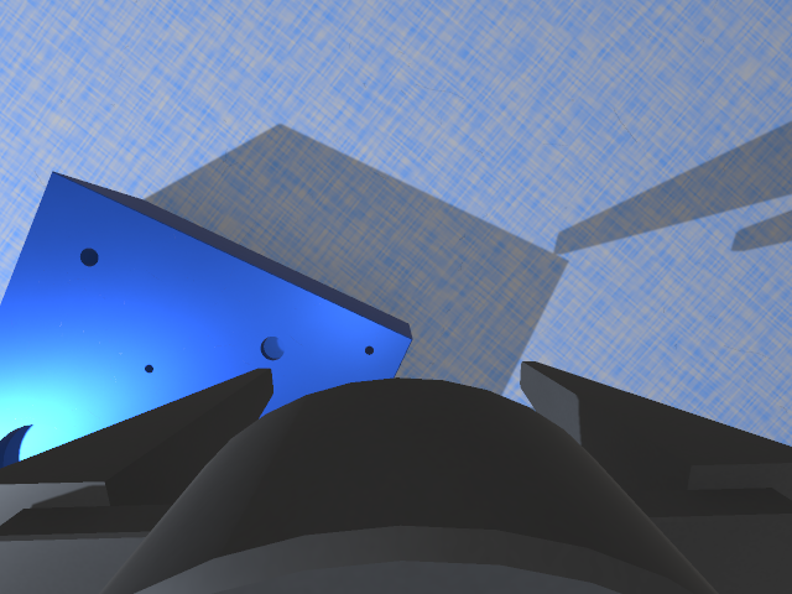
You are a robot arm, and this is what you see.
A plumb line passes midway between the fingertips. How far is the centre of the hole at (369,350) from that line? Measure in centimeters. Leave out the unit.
1.5
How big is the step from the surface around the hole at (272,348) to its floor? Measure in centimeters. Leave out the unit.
0.4
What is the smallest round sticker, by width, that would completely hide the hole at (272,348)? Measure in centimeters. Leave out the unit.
1.2
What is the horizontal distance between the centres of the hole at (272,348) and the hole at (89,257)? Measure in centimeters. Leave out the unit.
10.0
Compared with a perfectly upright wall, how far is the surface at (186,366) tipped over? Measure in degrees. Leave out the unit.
90
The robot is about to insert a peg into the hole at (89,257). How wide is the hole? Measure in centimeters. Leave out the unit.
0.9
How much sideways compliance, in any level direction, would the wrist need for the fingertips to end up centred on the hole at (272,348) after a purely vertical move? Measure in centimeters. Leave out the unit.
6.2
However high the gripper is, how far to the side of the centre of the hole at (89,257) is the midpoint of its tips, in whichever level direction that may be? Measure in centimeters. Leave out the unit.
15.9
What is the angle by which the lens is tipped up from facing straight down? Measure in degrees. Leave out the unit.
3
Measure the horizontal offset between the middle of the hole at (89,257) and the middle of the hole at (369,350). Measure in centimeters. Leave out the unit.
14.4
